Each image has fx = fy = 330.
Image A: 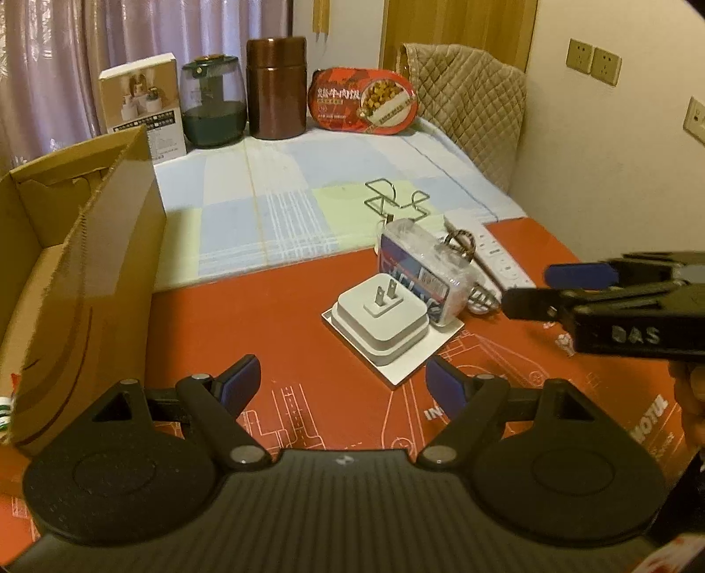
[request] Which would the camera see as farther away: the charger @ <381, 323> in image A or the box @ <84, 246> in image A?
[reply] charger
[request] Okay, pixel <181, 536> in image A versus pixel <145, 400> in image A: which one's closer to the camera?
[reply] pixel <181, 536> in image A
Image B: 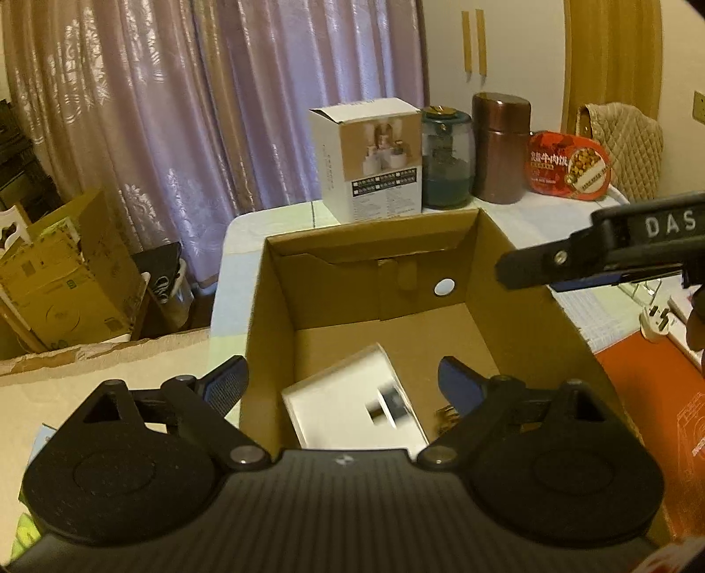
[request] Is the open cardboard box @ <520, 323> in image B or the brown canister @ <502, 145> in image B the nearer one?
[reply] open cardboard box
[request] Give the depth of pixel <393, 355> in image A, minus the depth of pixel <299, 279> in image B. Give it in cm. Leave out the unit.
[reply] -8.6
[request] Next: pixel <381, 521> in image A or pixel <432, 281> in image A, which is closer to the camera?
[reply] pixel <381, 521> in image A
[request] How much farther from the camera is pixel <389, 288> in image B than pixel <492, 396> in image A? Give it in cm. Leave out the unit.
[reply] 26.1
